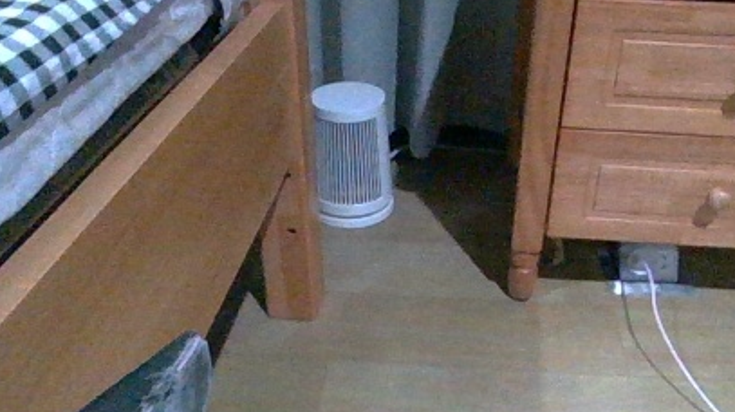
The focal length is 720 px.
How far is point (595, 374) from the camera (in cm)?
83.1
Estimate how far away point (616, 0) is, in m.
0.755
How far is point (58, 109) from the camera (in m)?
0.363
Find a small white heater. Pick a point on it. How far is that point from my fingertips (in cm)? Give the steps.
Where the fingertips would meet: pixel (494, 363), depth ~ 10.2 cm
Small white heater: pixel (353, 165), depth ~ 95.7 cm
Forward = object depth - fingertip depth = 95.7 - 10.2 = 85.5 cm
Right of the fingertips ~ -11.2 cm
Down from the fingertips ~ -8.2 cm
Straight-line distance = sqrt(forward**2 + right**2 + down**2) = sqrt(85.5**2 + (-11.2)**2 + (-8.2)**2) = 86.6 cm
